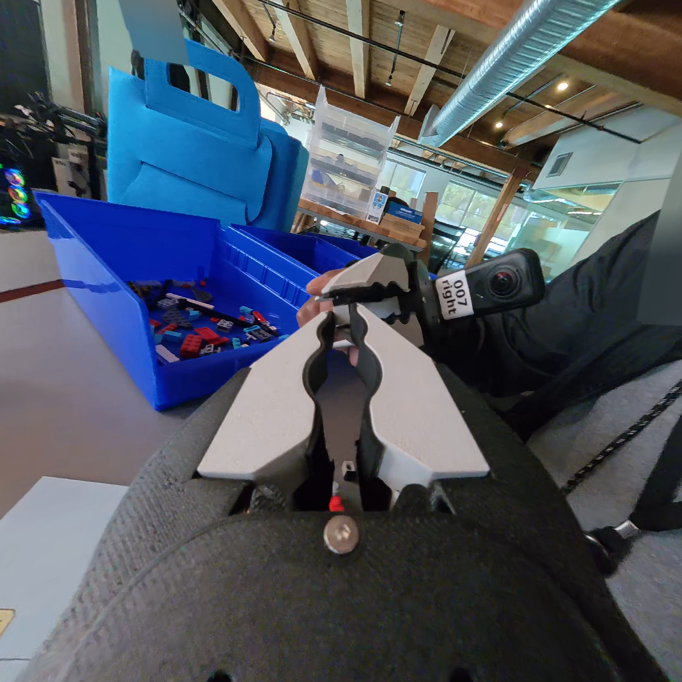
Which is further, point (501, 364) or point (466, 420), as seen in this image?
point (501, 364)

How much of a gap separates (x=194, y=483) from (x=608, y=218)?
19.596ft

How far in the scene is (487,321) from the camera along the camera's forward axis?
1.352 ft

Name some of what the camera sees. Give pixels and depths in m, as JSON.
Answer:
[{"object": "blue felt bag", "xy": [191, 147], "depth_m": 0.480}, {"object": "blue bin", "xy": [111, 295], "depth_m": 0.218}, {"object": "white box", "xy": [48, 535], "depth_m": 0.148}]

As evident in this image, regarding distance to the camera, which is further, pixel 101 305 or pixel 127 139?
pixel 127 139

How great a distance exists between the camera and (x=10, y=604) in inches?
4.92

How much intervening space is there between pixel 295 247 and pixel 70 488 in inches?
20.49

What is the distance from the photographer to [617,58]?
2.718 meters

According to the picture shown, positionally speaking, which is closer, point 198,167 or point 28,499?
point 28,499

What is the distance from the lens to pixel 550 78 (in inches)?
156.15

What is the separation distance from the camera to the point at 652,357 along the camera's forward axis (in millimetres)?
262

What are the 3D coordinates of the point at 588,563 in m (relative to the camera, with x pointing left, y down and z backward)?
(-0.043, 0.039, -0.050)

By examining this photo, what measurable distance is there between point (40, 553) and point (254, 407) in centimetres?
16.4

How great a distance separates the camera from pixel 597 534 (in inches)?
9.72

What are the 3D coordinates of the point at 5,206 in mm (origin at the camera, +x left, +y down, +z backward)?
(2703, -1082, -2303)

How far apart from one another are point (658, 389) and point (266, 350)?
35.1 centimetres

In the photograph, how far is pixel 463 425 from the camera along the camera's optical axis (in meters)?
0.075

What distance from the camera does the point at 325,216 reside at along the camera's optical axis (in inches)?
62.30
